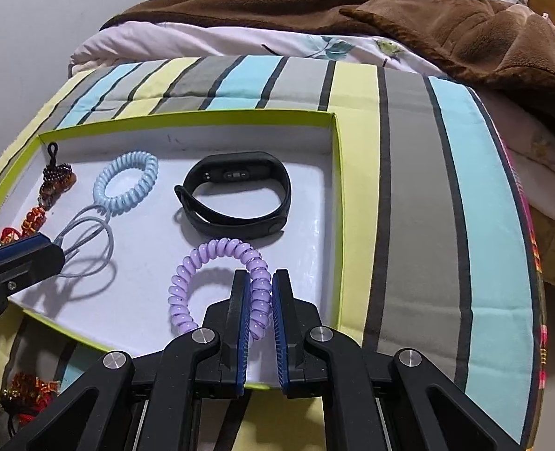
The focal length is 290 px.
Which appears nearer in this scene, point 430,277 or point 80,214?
point 430,277

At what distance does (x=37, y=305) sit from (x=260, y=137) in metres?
0.19

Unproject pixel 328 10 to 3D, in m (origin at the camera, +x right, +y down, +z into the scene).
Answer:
(0.120, -0.459, 0.486)

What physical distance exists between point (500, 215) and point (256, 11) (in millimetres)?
616

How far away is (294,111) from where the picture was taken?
0.17 meters

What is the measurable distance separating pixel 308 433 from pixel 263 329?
54 mm

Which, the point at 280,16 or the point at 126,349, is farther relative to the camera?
the point at 280,16

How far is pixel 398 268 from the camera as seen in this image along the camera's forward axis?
14.2cm

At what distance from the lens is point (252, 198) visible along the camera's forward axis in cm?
17.2

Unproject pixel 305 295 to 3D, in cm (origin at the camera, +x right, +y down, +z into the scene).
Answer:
(1.4, 3.5, 13.9)

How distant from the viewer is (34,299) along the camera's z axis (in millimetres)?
139

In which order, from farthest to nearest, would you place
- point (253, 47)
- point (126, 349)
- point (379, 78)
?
point (253, 47) > point (379, 78) > point (126, 349)

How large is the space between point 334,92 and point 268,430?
25.0cm

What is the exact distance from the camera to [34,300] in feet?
0.45

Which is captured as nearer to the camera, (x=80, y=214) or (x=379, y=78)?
(x=80, y=214)

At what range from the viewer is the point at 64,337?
12.8 centimetres

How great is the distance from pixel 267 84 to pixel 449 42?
36.1 centimetres

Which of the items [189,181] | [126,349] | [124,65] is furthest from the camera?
[124,65]

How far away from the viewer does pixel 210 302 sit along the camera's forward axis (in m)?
0.14

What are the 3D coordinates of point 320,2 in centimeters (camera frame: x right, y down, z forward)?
(10.5, -48.8, 48.9)

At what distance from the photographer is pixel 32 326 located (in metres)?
0.13

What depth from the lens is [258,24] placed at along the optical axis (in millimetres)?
472

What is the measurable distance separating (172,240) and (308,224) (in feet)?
0.26
